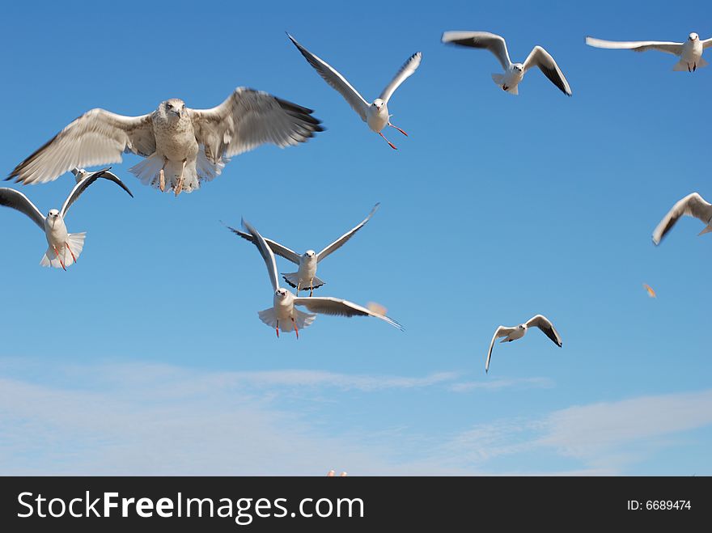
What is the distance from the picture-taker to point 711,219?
12375 millimetres

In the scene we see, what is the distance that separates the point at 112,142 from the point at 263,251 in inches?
99.9

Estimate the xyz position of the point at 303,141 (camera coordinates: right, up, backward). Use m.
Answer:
(-0.66, 1.57, -10.53)

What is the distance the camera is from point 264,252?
9.62 metres

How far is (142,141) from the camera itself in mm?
10531

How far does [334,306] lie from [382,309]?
0.61 meters

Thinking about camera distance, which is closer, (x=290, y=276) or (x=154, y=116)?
(x=154, y=116)

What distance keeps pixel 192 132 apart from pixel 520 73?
475 cm

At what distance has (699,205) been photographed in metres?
12.3

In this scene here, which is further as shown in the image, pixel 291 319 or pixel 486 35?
pixel 486 35

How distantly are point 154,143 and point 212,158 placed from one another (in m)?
0.73

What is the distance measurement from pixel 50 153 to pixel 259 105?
8.53 ft

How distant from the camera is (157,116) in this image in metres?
10.1

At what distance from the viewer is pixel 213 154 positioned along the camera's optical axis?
10.6 meters

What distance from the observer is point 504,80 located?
12070 mm

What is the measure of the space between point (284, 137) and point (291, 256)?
234cm

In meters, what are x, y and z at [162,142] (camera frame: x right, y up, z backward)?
(-2.36, 1.51, -10.25)

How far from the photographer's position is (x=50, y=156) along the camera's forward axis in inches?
403

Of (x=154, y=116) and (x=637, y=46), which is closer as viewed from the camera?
(x=154, y=116)

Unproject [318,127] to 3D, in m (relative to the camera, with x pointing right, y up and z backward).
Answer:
(-0.47, 1.74, -10.51)

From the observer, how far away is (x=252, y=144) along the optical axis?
1055cm
